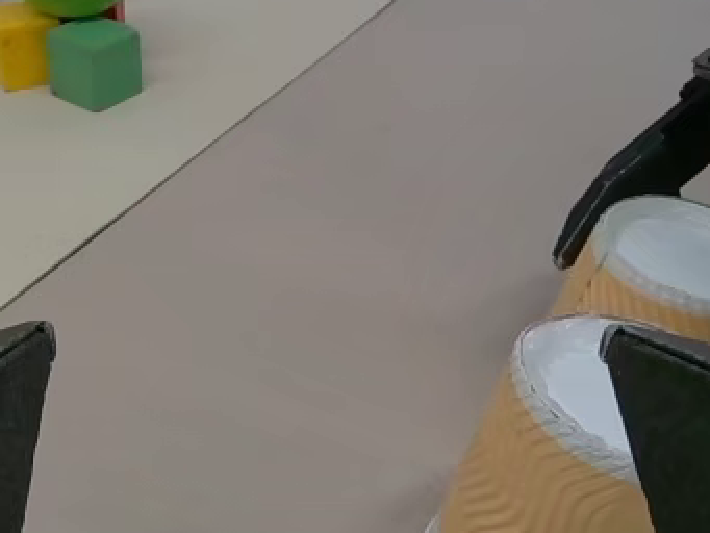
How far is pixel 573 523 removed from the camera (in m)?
0.200

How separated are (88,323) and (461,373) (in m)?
0.151

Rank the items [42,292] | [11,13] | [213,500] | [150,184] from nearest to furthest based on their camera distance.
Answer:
1. [213,500]
2. [42,292]
3. [150,184]
4. [11,13]

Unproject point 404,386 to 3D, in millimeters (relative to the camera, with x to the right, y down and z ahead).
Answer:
(18, 46, 316)

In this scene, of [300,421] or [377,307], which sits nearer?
[300,421]

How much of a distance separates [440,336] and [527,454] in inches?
5.55

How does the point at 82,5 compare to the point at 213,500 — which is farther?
the point at 82,5

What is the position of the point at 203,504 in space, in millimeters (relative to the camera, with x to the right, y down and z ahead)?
(-49, 78, 263)

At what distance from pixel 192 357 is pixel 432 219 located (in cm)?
15.0

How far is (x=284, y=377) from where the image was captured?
31.4cm

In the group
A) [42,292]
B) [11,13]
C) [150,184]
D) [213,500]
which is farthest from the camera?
[11,13]

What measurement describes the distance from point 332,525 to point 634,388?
180mm

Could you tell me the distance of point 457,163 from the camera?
0.466 meters

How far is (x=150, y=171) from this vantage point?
43.1cm

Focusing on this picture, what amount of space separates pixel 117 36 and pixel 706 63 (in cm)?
31.9

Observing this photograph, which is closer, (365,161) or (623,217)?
(623,217)

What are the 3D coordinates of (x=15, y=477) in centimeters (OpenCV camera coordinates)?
(-3.6, 2.2, 8.3)

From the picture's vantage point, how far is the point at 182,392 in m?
0.302

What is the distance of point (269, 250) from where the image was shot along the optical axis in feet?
1.249

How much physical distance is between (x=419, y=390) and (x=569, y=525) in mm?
119

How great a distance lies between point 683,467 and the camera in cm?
9.0

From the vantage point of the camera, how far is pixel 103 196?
408 millimetres

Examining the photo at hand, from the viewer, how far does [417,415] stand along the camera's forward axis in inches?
11.97
